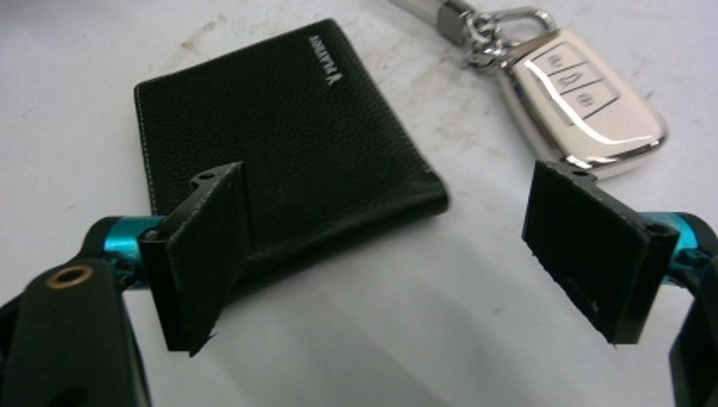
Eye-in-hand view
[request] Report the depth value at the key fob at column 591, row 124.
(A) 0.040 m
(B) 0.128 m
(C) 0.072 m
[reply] B
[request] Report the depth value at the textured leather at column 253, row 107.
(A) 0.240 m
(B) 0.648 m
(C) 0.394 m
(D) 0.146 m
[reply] D
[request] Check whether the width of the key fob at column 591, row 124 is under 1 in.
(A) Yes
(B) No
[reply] B
